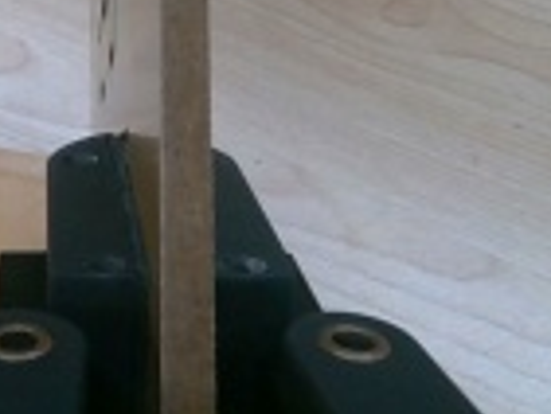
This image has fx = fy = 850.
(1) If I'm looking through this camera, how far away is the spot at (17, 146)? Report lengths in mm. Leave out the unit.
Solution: 225
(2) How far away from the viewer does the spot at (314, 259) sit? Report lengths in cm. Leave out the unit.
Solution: 22.3
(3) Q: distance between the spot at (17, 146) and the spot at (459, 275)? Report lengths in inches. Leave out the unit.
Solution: 4.6
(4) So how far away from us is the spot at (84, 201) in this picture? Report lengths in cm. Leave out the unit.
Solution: 9.4
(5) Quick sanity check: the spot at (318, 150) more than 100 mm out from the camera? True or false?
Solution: true
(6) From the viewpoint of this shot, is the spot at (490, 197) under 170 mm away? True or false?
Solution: false
